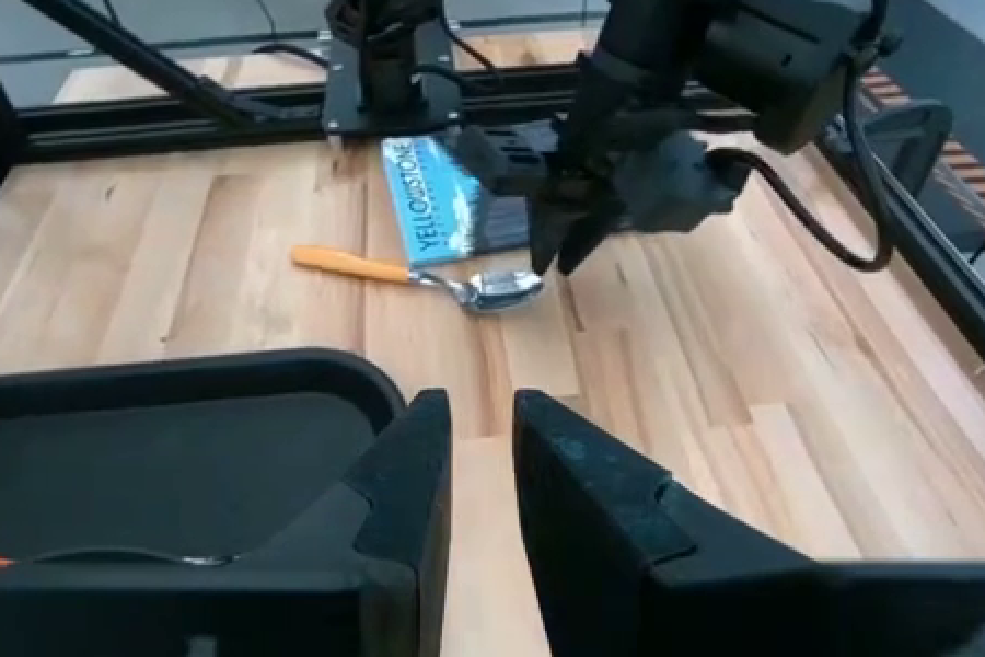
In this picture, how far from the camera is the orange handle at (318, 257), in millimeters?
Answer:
538
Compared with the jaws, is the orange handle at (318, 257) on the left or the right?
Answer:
left
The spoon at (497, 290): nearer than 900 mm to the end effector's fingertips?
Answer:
Yes.
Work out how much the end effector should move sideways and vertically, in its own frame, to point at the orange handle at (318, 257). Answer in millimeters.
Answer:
left 88, down 108
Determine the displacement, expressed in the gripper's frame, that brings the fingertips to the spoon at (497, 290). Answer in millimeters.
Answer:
right 44, down 117, forward 372
